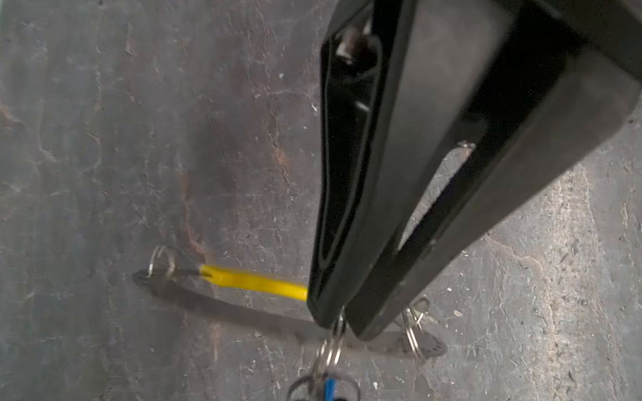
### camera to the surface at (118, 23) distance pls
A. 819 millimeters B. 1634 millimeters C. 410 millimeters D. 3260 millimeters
C

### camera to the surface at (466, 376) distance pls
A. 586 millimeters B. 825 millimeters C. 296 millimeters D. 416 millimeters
C

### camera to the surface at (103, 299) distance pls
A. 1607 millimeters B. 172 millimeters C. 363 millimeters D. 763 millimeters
C

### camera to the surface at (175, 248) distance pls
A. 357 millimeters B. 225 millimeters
A

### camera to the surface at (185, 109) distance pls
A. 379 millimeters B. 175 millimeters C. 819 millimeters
A

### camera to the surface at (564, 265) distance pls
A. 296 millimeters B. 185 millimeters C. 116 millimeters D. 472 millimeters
A

